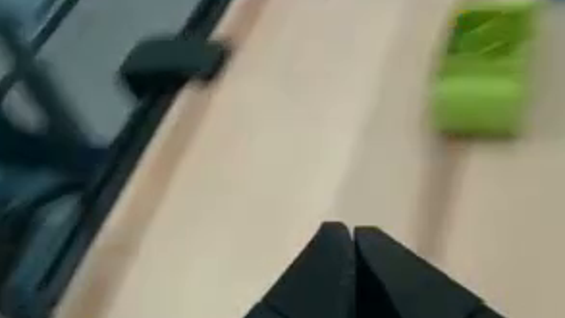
Which is nearer to the camera, would you say: point 425,193 or point 188,112? point 425,193
Tell me the distance from the camera to point 521,149. roughly 22.2 cm
How far is it from point 149,83 over to point 20,239? roughly 10.4 cm
Quick one: depth of point 361,78? roughly 27.1 cm
please estimate depth for point 20,239 roughly 24.8 cm
